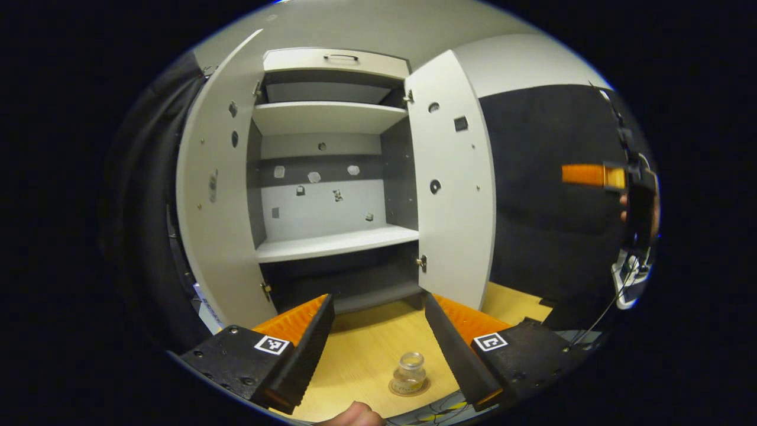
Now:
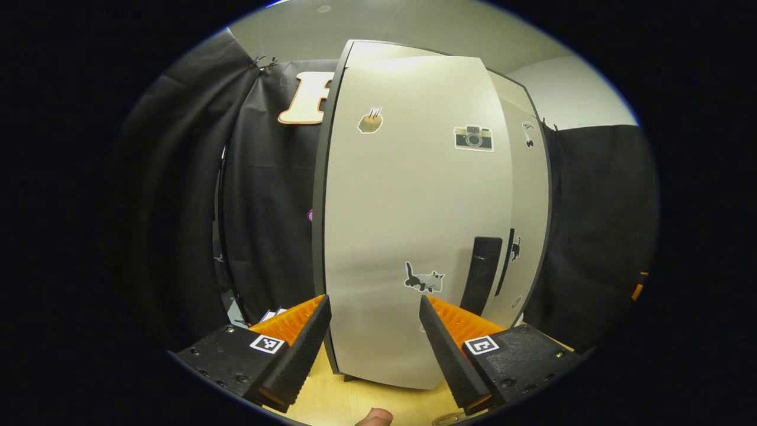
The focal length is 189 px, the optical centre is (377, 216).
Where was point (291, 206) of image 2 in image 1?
hidden
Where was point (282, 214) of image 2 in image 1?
hidden
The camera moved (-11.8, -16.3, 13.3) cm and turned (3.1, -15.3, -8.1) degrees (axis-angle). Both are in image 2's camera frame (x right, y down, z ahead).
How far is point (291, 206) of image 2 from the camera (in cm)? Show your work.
Match in image 1: hidden, so can't triangulate
Estimated depth ≈ 58.3 cm
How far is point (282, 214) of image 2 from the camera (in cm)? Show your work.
Match in image 1: hidden, so can't triangulate
Estimated depth ≈ 57.7 cm
